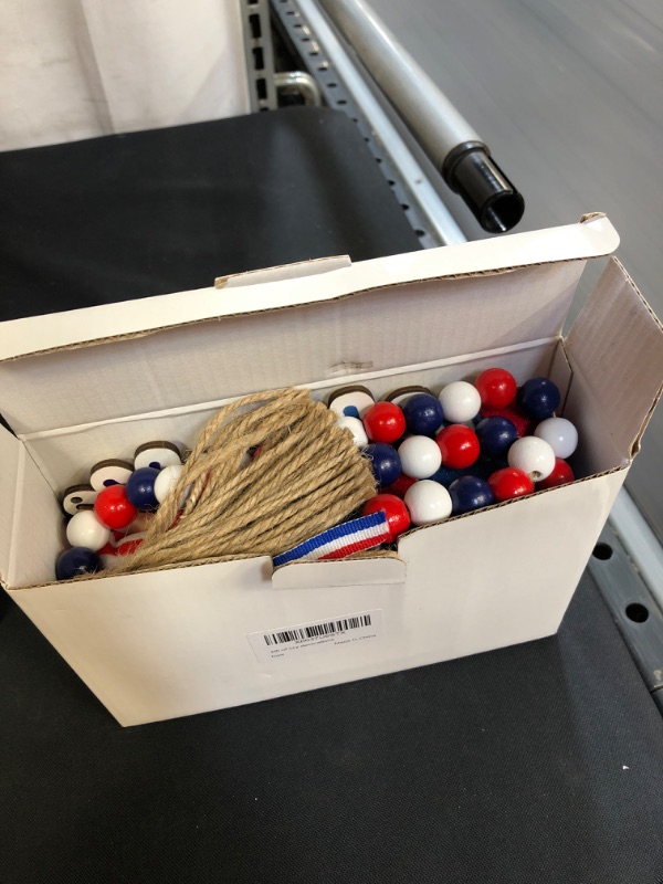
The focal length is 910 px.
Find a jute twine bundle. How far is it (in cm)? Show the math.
Position in the image: (259, 486)
Opposite edges: (115, 570), (349, 431)
Size in the image = √((349 - 115)² + (570 - 431)²) = 272 px
Real size ≈ 10.2 cm
Distance = focal length × real size / size in the image = 910 × 10.2 / 272 = 34.1 cm
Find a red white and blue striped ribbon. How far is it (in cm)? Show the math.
Position in the image: (340, 540)
Opposite edges: (274, 562), (388, 525)
Size in the image = √((388 - 274)² + (562 - 525)²) = 120 px
Real size ≈ 4.1 cm
Distance = focal length × real size / size in the image = 910 × 4.1 / 120 = 31.1 cm
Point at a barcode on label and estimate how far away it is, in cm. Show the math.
Position in the image: (318, 637)
Opposite edges: (252, 648), (381, 625)
Size in the image = √((381 - 252)² + (648 - 625)²) = 131 px
Real size ≈ 5.0 cm
Distance = focal length × real size / size in the image = 910 × 5.0 / 131 = 34.7 cm
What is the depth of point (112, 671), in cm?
34.1
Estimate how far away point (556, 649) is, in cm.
39.8
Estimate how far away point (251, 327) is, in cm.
34.0
